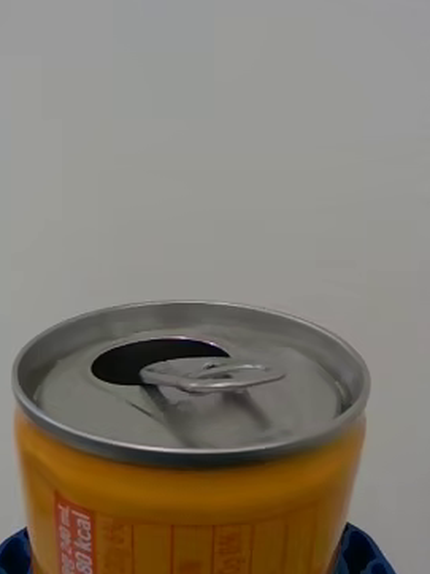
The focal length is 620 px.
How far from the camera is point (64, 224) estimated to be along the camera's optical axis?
259 millimetres

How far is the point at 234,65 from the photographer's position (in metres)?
0.23

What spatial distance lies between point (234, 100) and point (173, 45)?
1.24 inches

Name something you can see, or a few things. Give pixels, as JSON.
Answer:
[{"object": "can", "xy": [189, 530]}]

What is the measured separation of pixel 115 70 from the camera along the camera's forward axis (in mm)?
245

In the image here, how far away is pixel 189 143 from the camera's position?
0.24 meters

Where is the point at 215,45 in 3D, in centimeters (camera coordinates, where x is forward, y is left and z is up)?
(23.3, 0.0, 8.8)

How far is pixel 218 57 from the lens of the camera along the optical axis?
9.17 inches

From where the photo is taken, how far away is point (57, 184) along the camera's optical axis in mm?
258

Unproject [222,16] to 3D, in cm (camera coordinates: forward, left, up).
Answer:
(23.1, -0.3, 9.8)

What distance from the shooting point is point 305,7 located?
0.730ft

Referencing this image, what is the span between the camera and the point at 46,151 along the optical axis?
257 mm
